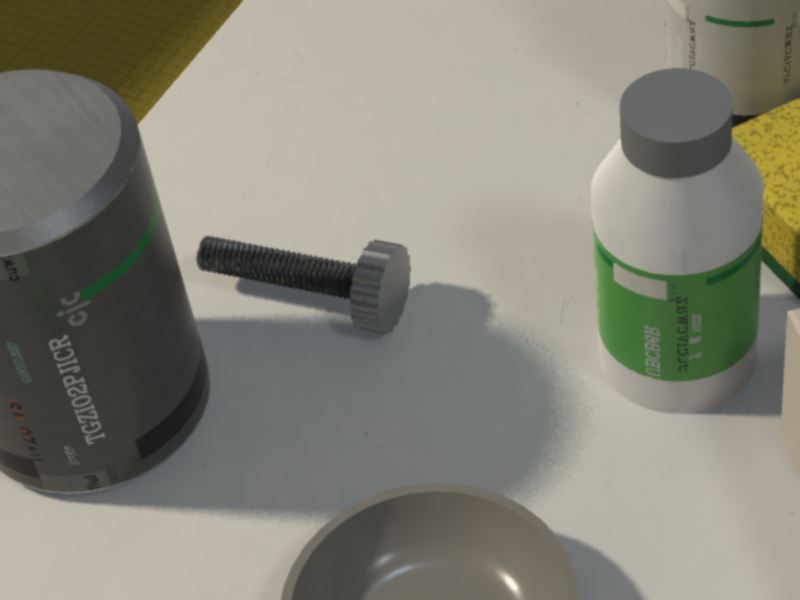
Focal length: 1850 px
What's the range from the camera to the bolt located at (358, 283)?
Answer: 570 mm
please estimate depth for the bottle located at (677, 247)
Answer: 501 mm
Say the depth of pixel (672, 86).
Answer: 499 mm
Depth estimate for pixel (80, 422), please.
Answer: 529 mm
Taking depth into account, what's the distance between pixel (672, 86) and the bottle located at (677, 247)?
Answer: 44 mm
